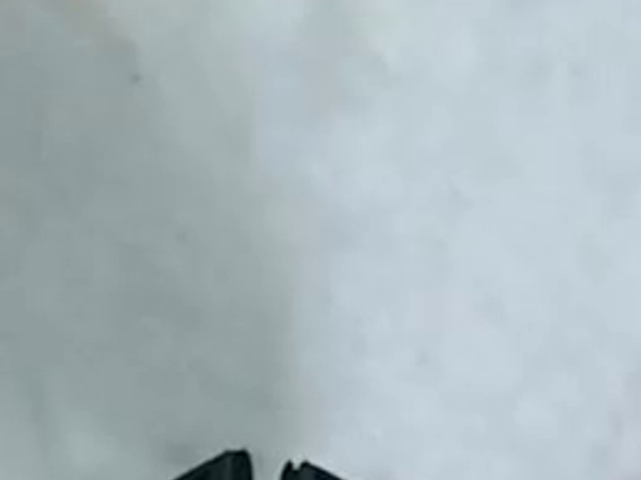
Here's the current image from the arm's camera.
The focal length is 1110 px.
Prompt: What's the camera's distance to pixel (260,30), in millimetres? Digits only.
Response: 117

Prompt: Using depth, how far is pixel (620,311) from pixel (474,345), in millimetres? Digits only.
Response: 17

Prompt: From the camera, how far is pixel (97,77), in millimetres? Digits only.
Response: 119

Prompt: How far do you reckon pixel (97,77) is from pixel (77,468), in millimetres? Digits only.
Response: 46

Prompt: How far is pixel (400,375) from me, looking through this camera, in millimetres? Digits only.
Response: 127

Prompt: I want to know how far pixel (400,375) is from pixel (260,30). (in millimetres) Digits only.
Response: 41

